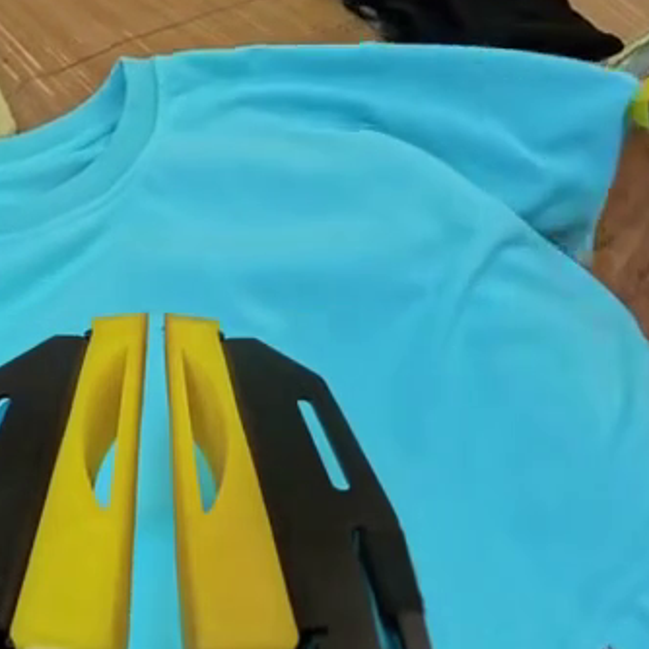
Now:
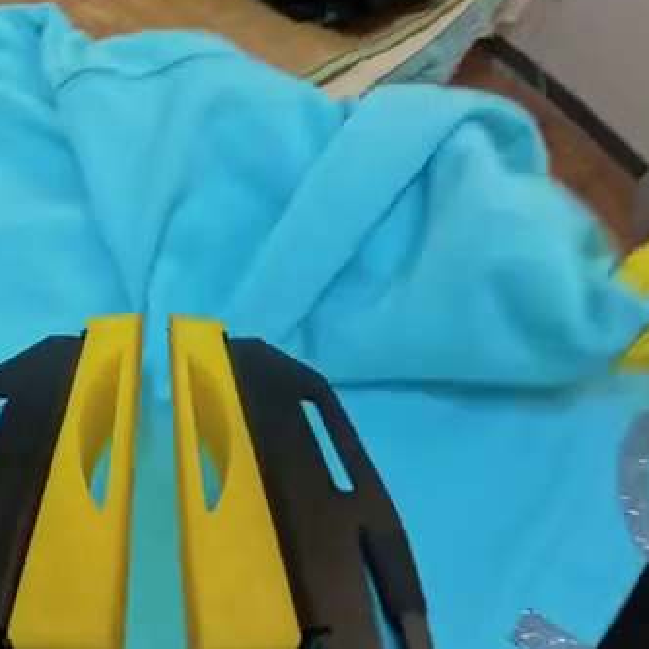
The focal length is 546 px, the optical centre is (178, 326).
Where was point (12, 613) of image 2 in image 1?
on the gripper
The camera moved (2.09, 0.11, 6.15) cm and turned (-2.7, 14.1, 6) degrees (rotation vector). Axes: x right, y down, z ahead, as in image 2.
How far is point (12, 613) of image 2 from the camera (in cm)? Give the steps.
In image 1: it moves with the camera, so can't triangulate
Estimated depth ≈ 6.4 cm
